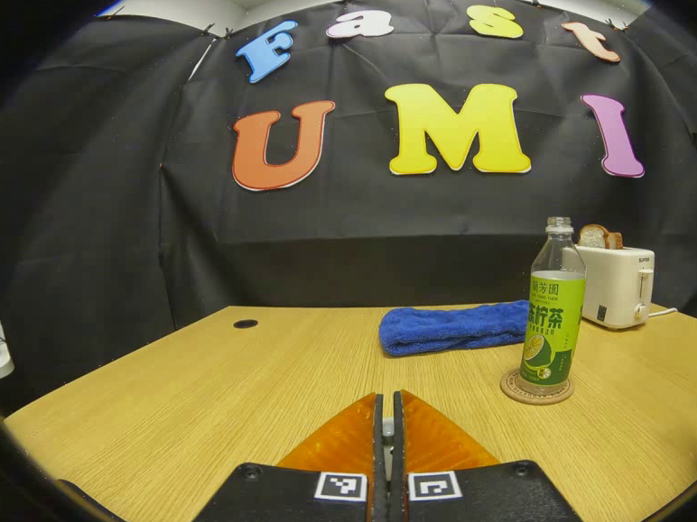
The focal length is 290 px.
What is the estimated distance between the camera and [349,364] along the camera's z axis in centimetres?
38.1

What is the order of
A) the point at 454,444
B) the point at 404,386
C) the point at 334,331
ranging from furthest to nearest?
1. the point at 334,331
2. the point at 404,386
3. the point at 454,444

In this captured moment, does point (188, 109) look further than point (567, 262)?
Yes

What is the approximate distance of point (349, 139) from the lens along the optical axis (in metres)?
0.675

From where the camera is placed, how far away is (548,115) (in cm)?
52.8

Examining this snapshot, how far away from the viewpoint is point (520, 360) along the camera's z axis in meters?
0.326

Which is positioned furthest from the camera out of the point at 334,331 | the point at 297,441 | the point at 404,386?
the point at 334,331

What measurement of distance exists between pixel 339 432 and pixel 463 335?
13.70 inches

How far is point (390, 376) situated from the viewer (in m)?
0.336

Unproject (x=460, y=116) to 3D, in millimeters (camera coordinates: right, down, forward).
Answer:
(261, -417, 599)

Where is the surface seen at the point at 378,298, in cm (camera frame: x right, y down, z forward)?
(7.1, 10.2, 67.7)

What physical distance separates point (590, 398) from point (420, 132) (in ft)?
2.273

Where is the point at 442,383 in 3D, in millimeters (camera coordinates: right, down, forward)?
(110, 167, 303)

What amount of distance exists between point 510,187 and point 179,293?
0.989 meters

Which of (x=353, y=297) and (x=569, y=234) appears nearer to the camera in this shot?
(x=569, y=234)

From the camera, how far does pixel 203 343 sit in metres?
0.471

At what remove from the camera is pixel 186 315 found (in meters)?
0.812

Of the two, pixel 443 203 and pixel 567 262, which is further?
pixel 443 203

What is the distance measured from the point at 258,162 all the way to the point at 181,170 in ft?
0.933

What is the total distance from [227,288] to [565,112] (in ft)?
3.611

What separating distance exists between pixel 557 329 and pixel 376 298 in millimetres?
481

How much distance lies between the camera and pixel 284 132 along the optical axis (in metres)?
0.722

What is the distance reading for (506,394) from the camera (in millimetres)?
249
